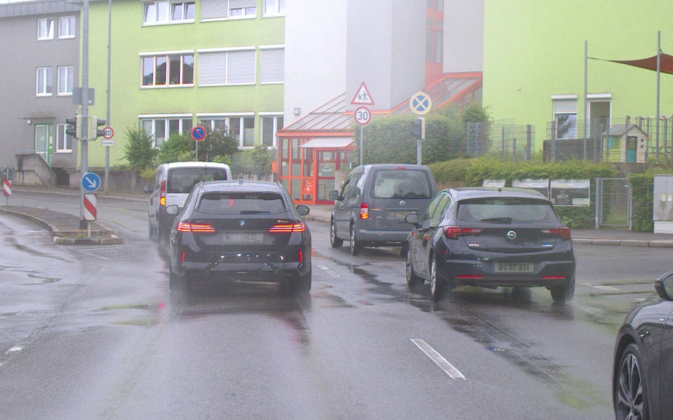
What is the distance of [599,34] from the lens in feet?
184

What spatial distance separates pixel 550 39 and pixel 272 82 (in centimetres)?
1878

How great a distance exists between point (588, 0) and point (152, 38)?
92.4 ft

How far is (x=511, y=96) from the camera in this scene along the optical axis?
191 feet

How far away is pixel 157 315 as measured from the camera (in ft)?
60.4

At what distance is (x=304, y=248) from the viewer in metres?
18.7

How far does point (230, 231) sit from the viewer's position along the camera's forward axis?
18598 mm

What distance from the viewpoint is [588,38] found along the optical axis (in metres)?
56.3

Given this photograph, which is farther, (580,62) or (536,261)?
(580,62)

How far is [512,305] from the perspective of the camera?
17855mm

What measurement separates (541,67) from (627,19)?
3.96 metres

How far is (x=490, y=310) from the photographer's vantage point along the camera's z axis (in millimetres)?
17812

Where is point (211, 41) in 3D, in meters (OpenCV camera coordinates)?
(-6.32, -8.46, 74.56)

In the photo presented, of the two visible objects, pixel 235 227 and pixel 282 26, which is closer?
pixel 235 227

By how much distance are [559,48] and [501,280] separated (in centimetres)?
4074

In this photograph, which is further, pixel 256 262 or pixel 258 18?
pixel 258 18

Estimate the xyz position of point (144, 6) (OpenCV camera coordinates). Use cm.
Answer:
(-1011, -1063, 7734)

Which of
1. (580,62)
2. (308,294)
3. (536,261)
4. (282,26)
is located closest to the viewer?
(536,261)

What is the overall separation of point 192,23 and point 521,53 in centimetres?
2290

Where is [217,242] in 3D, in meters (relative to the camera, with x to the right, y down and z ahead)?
(-1.50, 0.41, 18.62)

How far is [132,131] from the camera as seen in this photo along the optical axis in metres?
77.7

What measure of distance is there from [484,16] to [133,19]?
2311cm

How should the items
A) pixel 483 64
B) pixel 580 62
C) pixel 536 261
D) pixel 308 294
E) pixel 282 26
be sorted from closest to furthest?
pixel 536 261 < pixel 308 294 < pixel 580 62 < pixel 483 64 < pixel 282 26
